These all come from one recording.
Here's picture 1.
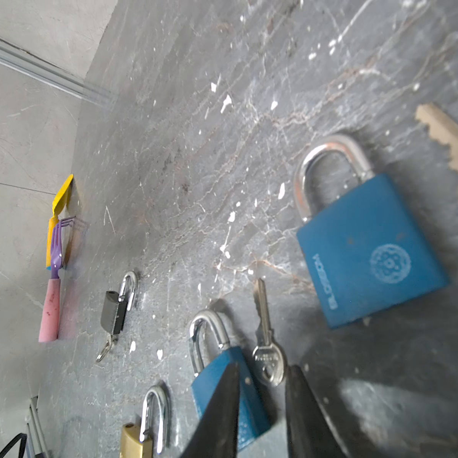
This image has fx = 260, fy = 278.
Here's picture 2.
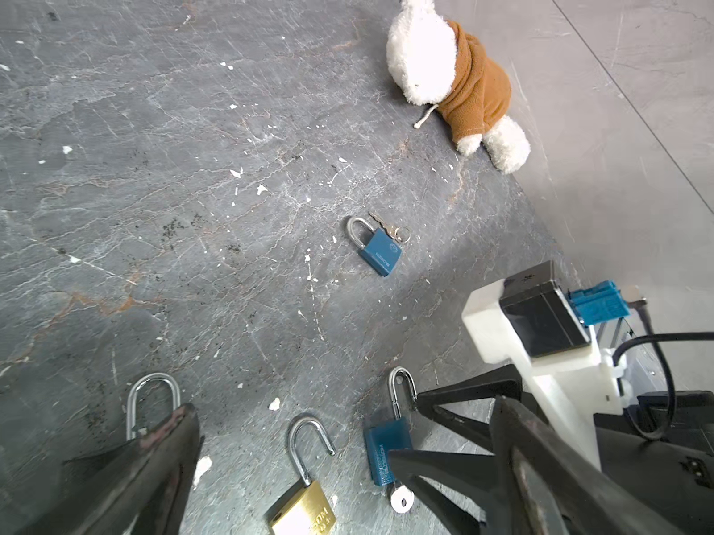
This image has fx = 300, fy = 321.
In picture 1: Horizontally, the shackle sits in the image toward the right.
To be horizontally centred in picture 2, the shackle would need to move right.
